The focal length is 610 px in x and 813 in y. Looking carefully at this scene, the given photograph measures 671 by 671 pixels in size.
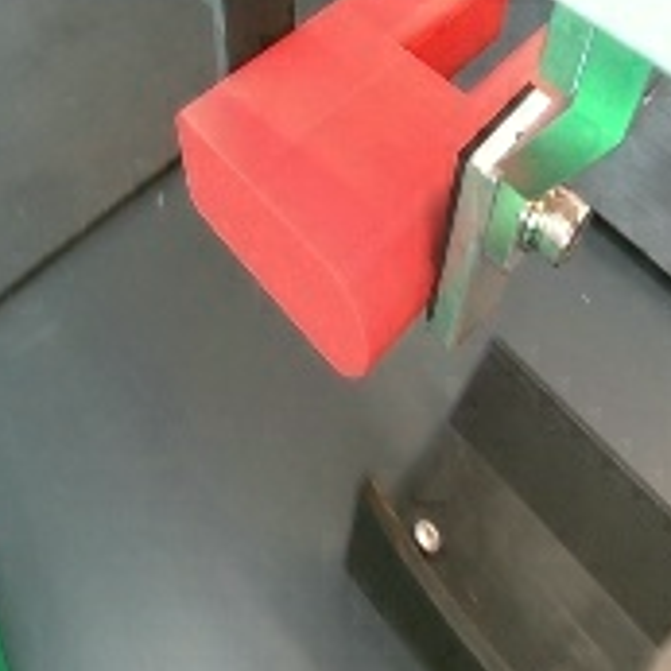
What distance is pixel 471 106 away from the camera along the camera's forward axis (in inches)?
5.70

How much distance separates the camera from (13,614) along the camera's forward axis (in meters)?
0.266

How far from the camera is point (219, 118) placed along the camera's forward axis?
143mm

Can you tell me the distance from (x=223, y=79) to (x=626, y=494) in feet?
0.729

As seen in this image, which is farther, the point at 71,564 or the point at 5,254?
the point at 5,254

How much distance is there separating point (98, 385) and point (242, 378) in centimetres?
7.6

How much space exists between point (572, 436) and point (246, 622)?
16.1cm

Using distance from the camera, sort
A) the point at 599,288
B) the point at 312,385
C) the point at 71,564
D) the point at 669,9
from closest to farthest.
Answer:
1. the point at 669,9
2. the point at 71,564
3. the point at 312,385
4. the point at 599,288

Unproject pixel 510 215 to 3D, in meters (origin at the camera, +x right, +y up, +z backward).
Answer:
(0.031, 0.016, -0.109)

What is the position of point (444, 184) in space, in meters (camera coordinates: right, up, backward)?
(0.024, 0.025, -0.133)

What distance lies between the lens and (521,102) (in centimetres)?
11.2

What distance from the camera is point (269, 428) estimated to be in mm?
312

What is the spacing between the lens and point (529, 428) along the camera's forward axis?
0.293m

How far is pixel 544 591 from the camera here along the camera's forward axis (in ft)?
0.919

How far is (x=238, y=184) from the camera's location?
13.8 centimetres

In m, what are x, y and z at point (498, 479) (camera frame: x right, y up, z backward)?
(0.079, -0.053, -0.301)

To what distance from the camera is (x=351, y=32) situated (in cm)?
16.0

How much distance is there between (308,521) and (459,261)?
0.191m

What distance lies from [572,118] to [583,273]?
11.23 inches

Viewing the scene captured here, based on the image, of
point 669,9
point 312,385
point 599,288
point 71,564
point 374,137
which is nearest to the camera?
point 669,9

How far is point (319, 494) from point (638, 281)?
0.216 meters

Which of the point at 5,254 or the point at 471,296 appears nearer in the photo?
the point at 471,296
